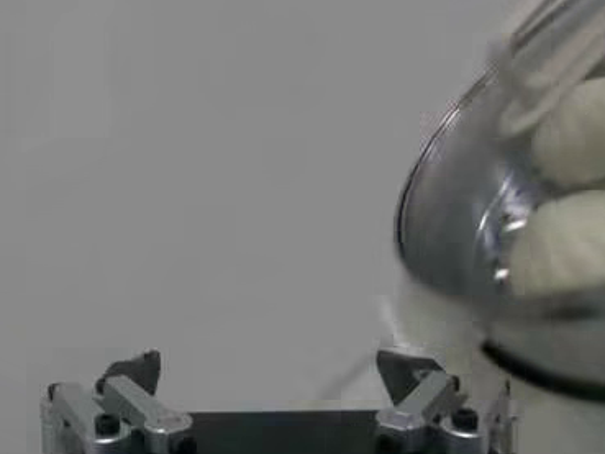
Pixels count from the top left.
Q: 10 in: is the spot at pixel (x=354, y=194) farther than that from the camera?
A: yes
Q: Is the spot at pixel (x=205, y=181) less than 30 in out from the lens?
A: yes
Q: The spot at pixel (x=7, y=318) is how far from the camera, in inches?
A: 23.9
